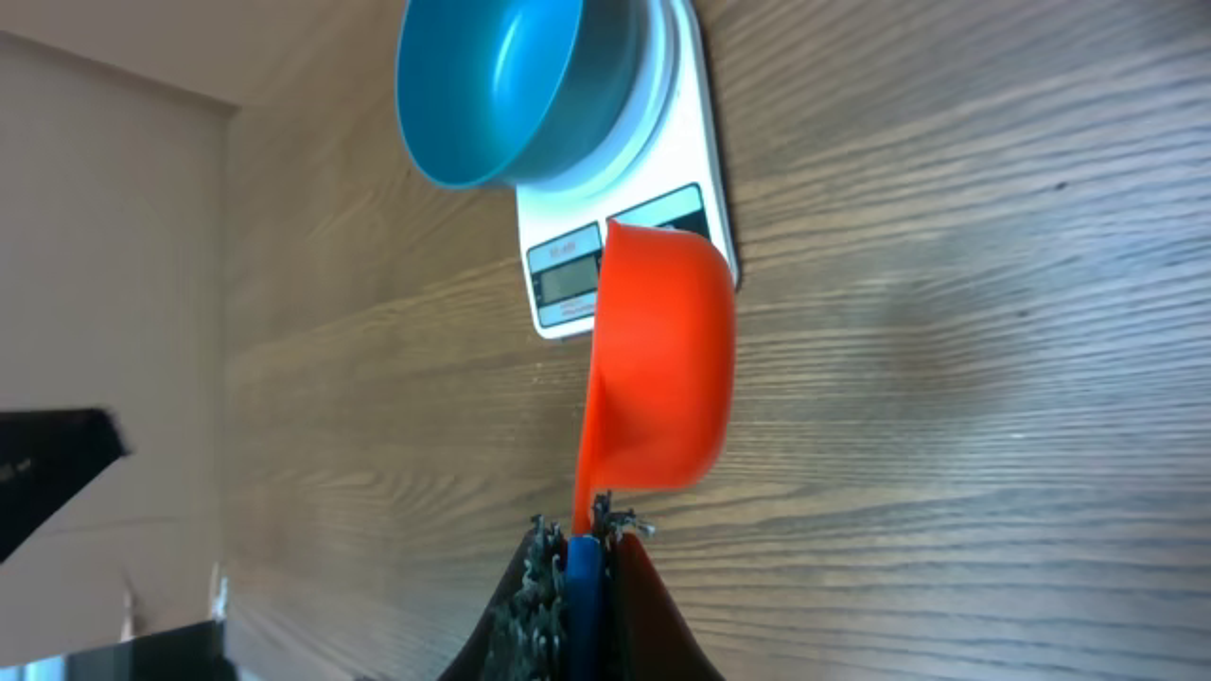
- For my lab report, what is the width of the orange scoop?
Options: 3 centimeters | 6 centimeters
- 3 centimeters
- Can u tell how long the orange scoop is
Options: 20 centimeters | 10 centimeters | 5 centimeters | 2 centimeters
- 5 centimeters
